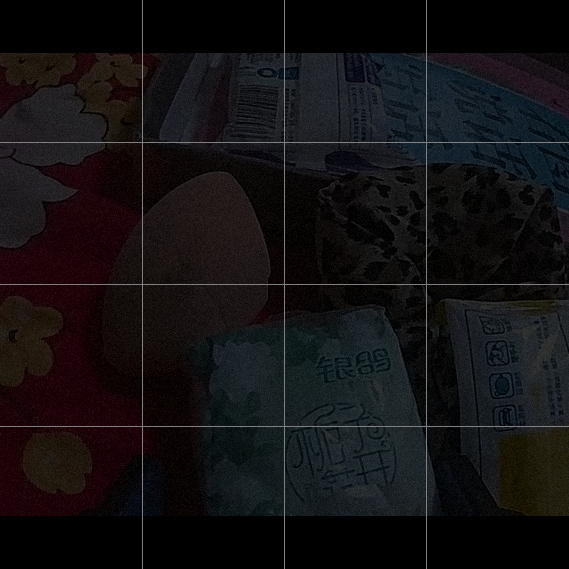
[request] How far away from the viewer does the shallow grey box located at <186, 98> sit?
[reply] Its depth is about 0.183m.
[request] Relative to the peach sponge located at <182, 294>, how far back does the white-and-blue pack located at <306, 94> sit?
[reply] The white-and-blue pack located at <306, 94> sits 0.059m further back.
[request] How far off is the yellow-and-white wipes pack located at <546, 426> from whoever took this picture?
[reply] It's roughly 0.108m from the lens.
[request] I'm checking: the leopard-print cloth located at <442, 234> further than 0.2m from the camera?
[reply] no
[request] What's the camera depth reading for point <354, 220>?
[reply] About 0.130m.
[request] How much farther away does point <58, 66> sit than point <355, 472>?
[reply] Point <58, 66> is farther by 0.096m.
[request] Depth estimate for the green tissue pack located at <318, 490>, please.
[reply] Approximately 0.096m.
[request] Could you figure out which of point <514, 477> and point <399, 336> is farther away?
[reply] Point <399, 336> is deeper.
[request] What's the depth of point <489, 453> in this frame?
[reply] Around 0.109m.
